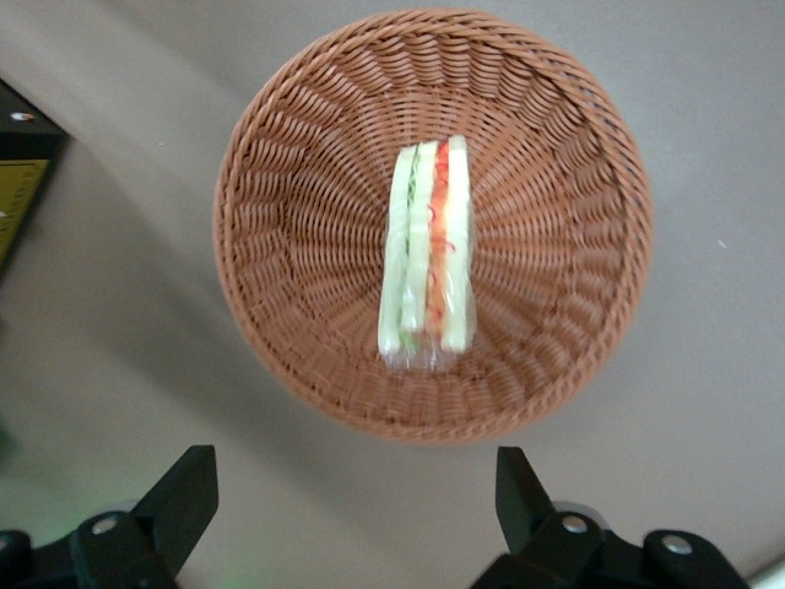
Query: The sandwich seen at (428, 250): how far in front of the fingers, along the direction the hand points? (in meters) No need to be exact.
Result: 0.13
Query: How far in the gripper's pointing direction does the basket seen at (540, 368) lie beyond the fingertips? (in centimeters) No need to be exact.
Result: 18
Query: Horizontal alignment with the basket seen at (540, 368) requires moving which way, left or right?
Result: right
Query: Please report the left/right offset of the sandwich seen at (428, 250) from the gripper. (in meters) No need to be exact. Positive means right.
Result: +0.03
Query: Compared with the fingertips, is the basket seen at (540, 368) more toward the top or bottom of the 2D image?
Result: top
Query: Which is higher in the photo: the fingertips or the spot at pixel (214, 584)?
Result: the fingertips
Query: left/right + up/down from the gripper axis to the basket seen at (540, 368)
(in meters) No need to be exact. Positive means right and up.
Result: +0.12, -0.03
